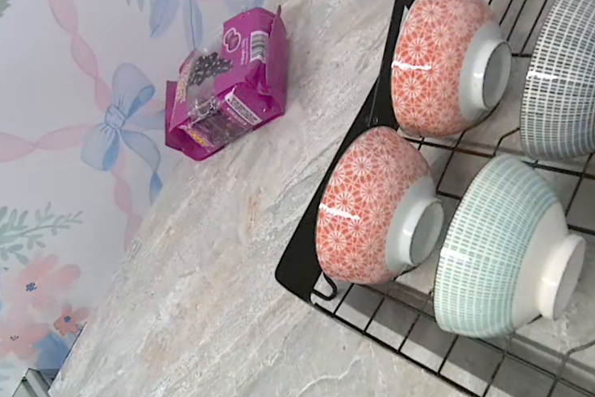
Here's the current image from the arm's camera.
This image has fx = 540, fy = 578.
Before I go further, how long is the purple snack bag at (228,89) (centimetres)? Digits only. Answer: 17.2
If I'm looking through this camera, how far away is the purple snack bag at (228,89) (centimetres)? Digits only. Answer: 62.1
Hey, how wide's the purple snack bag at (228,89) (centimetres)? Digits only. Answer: 11.2
